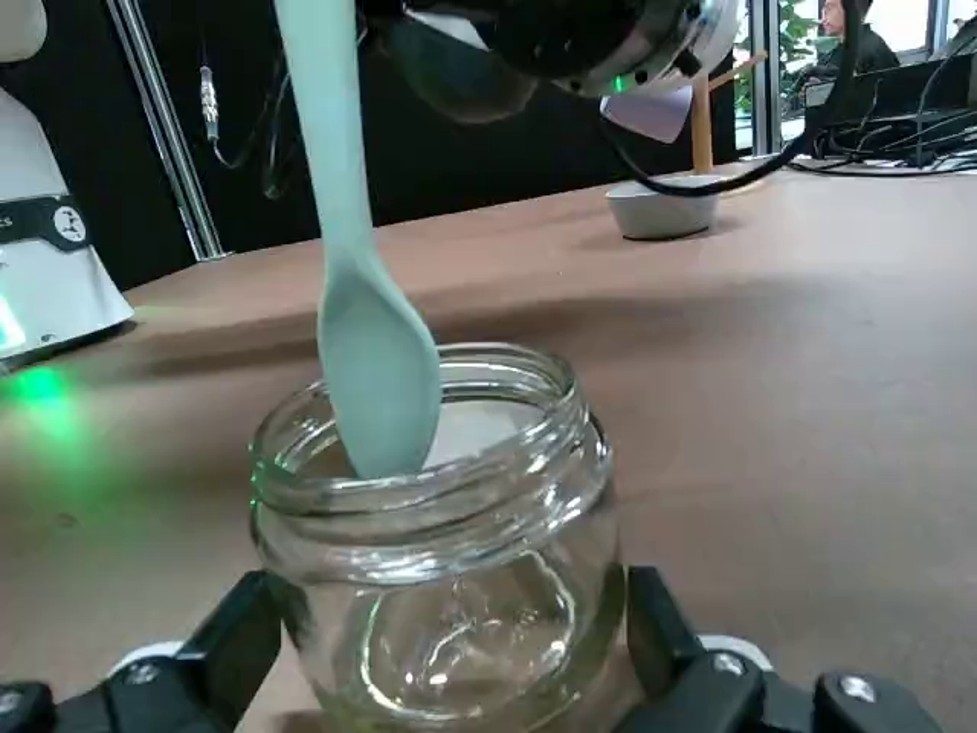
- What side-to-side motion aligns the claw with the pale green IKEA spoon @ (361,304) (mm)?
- 19 mm to the left
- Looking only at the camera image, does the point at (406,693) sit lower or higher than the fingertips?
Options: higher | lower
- lower
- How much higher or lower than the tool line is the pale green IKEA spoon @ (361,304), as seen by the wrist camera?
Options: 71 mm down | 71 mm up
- 71 mm up
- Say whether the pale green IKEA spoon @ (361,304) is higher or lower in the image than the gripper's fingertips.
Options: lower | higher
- higher
